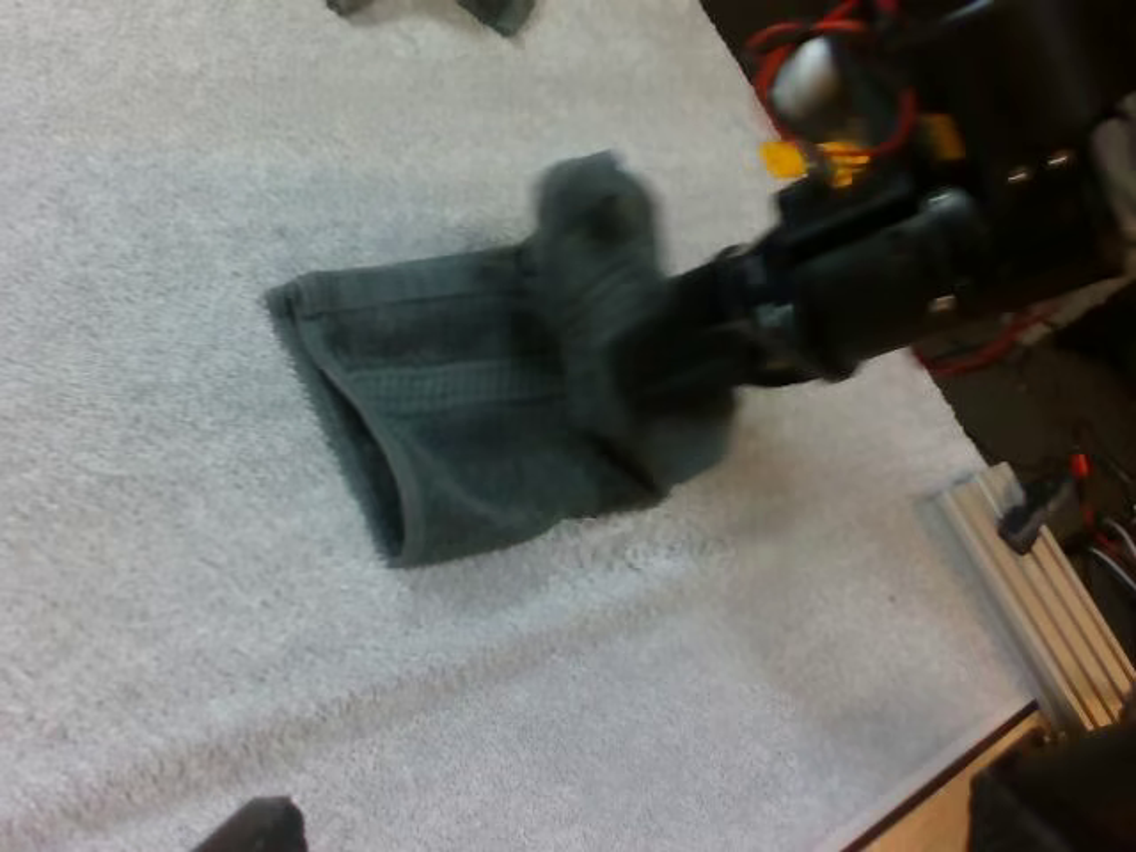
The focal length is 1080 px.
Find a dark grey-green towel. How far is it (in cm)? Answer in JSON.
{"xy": [483, 426], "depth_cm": 43.3}
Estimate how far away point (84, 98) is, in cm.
40.8
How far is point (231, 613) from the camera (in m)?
0.35
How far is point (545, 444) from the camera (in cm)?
44.6
